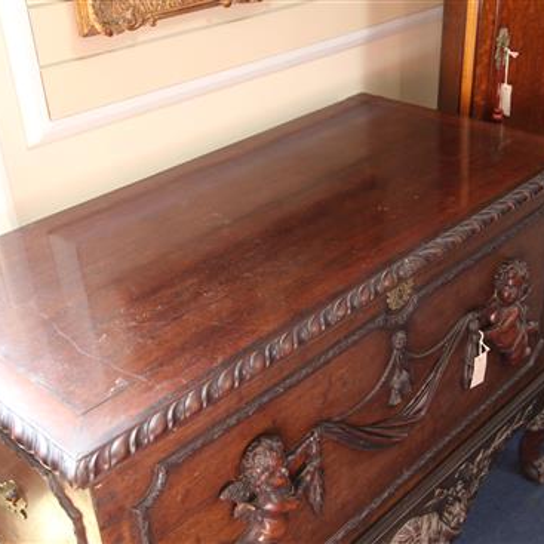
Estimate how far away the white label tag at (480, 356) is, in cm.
119.1
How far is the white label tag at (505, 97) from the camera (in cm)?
152.2
